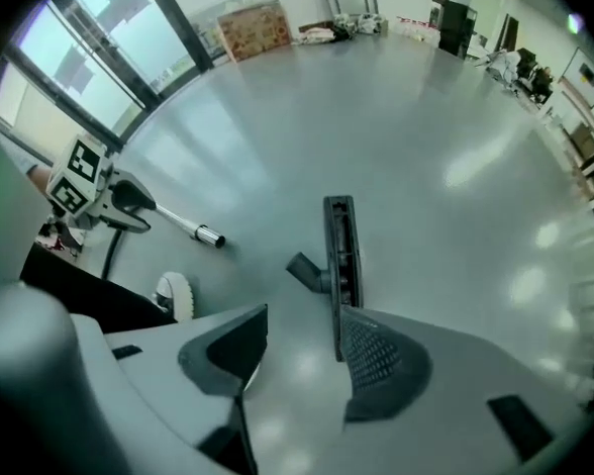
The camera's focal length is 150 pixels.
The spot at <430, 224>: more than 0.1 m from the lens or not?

yep

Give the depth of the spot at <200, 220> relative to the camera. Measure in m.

about 0.388 m

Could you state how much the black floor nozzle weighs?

The weight of the nozzle cannot be determined from the photo.

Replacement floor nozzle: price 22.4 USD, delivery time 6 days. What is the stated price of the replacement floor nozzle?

The stated price is 22.4 USD.

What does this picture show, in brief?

The picture shows a wide-angle view of a gripper at a black floor nozzle in a room with a glossy grey floor.

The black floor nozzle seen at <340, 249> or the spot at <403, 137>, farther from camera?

the spot at <403, 137>

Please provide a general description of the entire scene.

The photo shows an indoor space with a smooth, shiny grey floor, seen through a wide-angle lens, with the two jaws of a gripper in the foreground. A black floor nozzle is at the jaws, while to the left there is another device bearing black-and-white square markers beside a metal tube. Glass doors or windows are at the upper left, and assorted items line the far side of the room.

